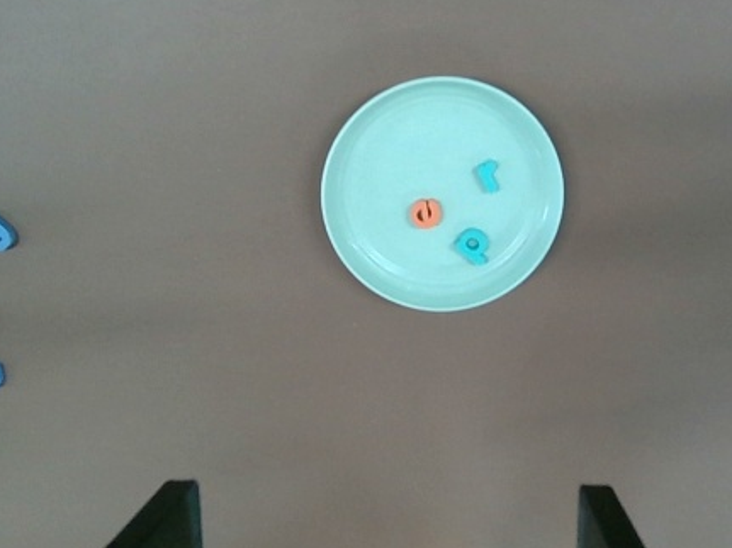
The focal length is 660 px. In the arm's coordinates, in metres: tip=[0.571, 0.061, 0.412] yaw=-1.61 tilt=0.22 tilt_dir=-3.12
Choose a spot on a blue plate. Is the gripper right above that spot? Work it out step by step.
Blue plate: at (456, 141)
Spot straight below the gripper: (413, 170)
Gap right in the picture ≈ 0.035 m
Gap up in the picture ≈ 0.024 m
Picture right, in the arm's axes = (cos(yaw), sin(yaw)) = (cos(-1.61), sin(-1.61)) = (-0.039, -0.999)
Picture up, in the arm's axes = (-sin(yaw), cos(yaw)) = (0.999, -0.039)
Move = gap right × picture right + gap up × picture up = 0.035 × (-0.039, -0.999) + 0.024 × (0.999, -0.039) = (0.023, -0.036) m
Goal = tip + move = (0.571, 0.061) + (0.023, -0.036) = (0.594, 0.025) m
Length of the move = √(0.023² + (-0.036)²) = 0.043 m
Lined up (within 0.02 m)? 0.043 ≥ 0.02, so no
